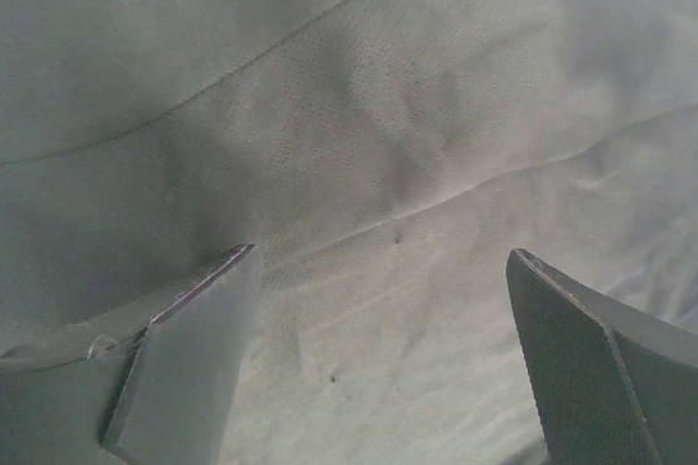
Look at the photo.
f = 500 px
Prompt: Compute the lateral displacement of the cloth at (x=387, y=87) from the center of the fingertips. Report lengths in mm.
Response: 2mm to the right

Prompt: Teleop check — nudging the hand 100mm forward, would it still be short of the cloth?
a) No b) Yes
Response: a

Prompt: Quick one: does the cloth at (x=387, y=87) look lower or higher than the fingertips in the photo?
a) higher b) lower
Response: a

